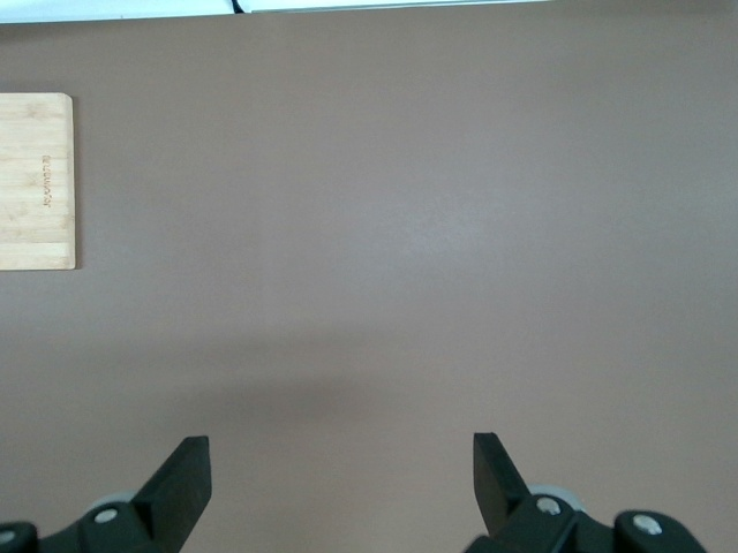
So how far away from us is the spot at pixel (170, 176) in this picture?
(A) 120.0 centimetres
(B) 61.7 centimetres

B

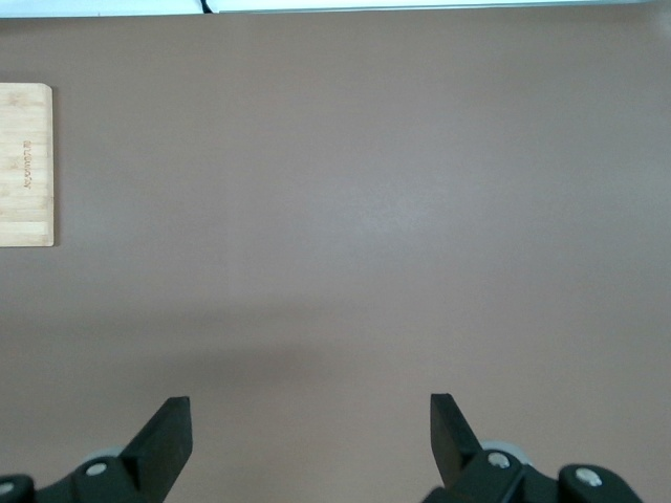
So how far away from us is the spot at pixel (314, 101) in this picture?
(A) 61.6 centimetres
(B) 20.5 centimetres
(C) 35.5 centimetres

A

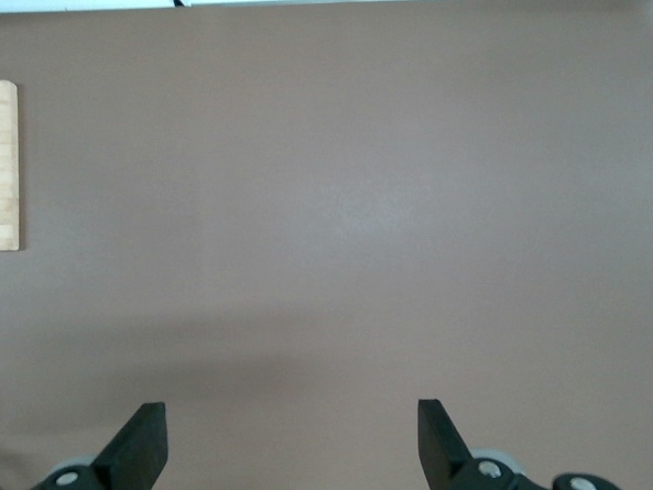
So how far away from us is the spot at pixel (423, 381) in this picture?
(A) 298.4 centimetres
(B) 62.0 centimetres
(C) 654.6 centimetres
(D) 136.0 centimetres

B

